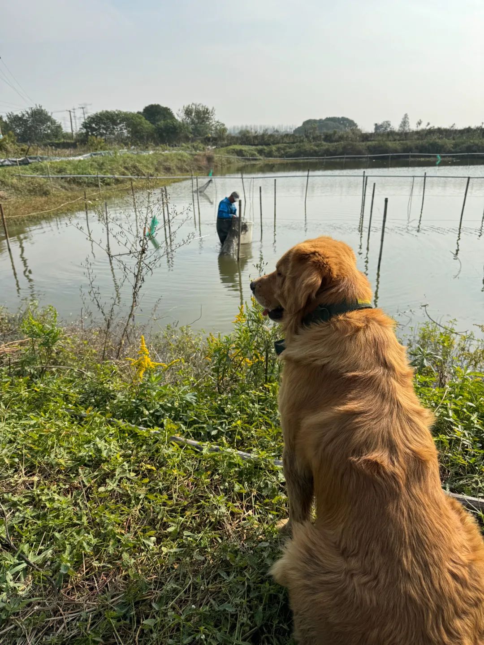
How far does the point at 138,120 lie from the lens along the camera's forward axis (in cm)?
6906

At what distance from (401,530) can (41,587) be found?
2.07 meters

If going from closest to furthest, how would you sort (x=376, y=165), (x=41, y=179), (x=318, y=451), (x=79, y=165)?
(x=318, y=451), (x=41, y=179), (x=79, y=165), (x=376, y=165)

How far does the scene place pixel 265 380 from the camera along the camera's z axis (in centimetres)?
441

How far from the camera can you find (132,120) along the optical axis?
228ft

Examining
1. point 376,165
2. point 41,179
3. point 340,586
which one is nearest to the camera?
point 340,586

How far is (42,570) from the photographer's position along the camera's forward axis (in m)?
2.25

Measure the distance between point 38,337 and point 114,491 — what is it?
2530 mm

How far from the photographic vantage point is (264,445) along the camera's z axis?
3.28m

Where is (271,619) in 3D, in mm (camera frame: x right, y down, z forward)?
(162, 1634, 2072)

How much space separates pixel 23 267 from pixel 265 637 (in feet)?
50.3

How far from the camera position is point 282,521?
2.60m

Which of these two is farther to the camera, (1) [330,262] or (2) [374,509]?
(1) [330,262]

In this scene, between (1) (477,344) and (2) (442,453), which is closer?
(2) (442,453)

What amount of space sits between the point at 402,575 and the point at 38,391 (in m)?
3.76

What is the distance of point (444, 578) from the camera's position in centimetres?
137

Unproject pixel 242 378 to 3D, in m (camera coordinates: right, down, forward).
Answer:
(0.00, 0.67, 4.45)

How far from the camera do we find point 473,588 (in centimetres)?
139

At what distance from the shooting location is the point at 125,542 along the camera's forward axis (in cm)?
236

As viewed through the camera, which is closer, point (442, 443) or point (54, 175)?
point (442, 443)

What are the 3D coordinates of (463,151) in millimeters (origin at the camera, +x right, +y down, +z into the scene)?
(27227, -20978, 46219)

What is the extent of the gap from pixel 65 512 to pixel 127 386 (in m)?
1.70

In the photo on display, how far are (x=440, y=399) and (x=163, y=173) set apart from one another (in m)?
43.9
